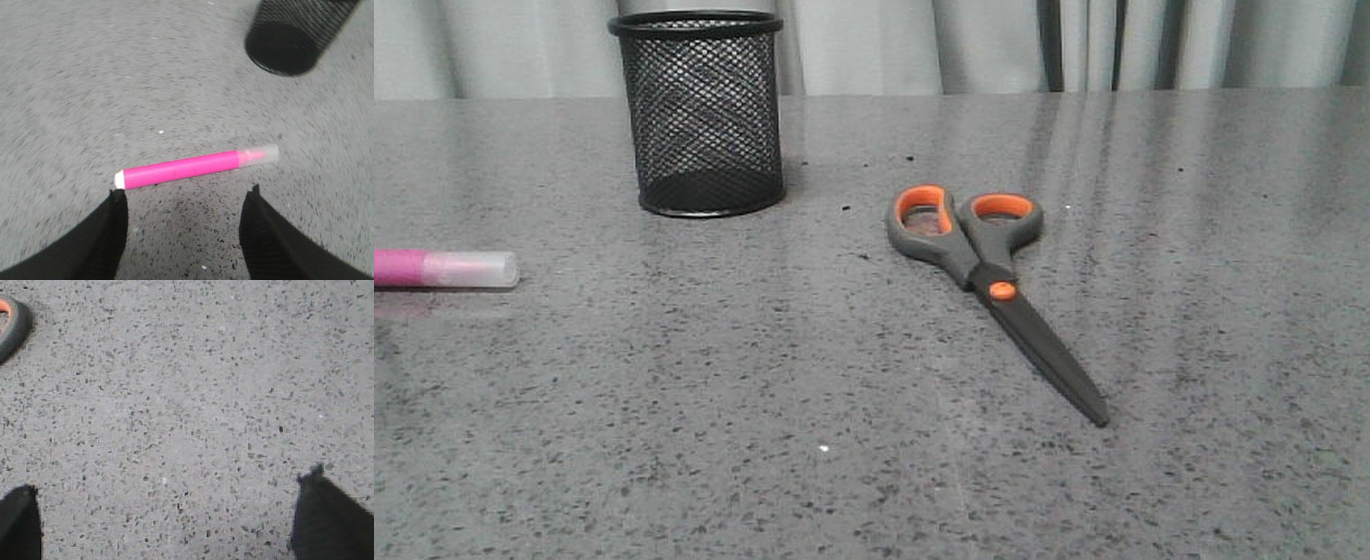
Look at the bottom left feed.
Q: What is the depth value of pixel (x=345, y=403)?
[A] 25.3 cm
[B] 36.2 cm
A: [A]
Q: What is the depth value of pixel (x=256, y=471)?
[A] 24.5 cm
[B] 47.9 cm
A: [A]
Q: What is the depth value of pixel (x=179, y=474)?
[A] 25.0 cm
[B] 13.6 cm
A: [A]
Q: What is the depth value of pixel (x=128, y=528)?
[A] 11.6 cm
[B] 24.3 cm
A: [B]
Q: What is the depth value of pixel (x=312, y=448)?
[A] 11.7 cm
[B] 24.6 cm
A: [B]
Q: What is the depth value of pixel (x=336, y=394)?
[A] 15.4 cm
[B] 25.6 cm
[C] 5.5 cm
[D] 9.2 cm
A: [B]
